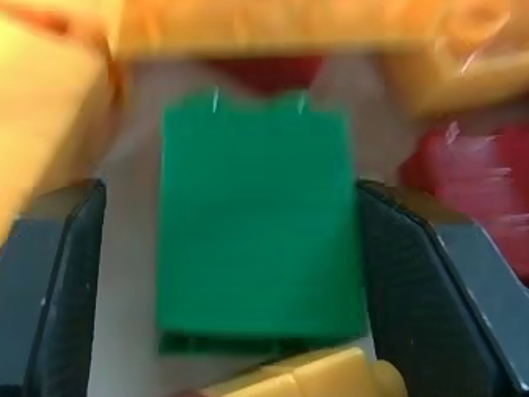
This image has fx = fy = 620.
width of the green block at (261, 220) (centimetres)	3
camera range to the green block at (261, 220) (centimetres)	10
